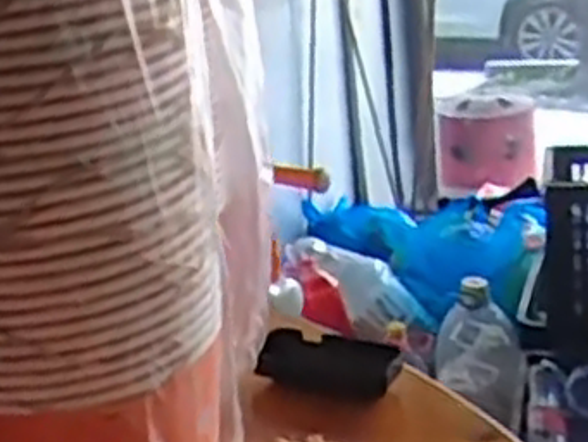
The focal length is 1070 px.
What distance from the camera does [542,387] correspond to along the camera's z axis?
1672 mm

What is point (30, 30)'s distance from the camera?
1.457 ft

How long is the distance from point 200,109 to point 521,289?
159.9 cm

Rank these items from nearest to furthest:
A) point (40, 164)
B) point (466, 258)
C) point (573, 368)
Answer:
point (40, 164), point (573, 368), point (466, 258)

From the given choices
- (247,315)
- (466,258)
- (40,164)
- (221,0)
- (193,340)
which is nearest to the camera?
(40,164)

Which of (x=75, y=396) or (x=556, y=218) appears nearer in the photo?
(x=75, y=396)

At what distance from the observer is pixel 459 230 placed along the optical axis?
237.3 centimetres

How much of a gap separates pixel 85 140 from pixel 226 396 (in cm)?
20.2

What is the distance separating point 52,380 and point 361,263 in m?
1.812

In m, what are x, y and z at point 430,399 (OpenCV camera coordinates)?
(0.094, 0.123, 0.763)

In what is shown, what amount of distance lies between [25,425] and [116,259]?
91 millimetres

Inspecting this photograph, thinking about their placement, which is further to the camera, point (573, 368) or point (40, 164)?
point (573, 368)

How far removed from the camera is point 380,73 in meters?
2.680

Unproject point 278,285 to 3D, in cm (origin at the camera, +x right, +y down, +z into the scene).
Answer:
(-2.5, 10.2, 172.9)

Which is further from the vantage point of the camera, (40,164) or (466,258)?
(466,258)

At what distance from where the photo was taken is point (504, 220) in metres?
2.395

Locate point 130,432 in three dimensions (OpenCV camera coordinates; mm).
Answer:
(-79, 101, 520)

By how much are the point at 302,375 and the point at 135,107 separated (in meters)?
0.360

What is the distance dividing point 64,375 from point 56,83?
0.136 metres

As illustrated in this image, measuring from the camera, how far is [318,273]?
2222 mm

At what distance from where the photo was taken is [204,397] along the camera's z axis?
57.1cm

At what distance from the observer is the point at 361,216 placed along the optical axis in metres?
2.767

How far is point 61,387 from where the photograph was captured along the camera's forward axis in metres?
0.499
